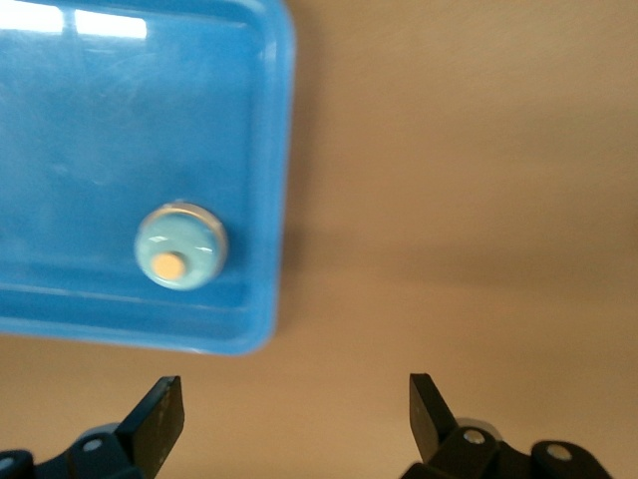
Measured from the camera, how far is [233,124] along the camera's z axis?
0.873 ft

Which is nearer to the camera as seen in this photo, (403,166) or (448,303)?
(403,166)

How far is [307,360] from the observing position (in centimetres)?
35.1

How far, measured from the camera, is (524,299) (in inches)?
12.66

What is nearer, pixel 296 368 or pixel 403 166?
pixel 403 166

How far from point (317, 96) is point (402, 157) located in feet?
0.240

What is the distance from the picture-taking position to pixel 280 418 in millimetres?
381

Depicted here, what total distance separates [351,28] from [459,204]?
0.473 ft

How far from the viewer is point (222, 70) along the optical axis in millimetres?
252

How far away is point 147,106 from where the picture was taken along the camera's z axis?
263 millimetres

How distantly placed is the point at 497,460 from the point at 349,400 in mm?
291

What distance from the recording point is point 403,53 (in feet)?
0.819

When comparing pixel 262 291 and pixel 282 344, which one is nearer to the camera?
pixel 262 291

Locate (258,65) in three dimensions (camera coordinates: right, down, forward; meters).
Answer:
(-0.041, -0.114, 0.250)

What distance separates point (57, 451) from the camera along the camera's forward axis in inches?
16.04

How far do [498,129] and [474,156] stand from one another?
24mm

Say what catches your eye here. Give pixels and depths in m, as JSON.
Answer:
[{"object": "blue bell", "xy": [181, 245], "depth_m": 0.265}]

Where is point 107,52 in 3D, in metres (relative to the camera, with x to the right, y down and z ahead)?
(-0.140, -0.123, 0.249)
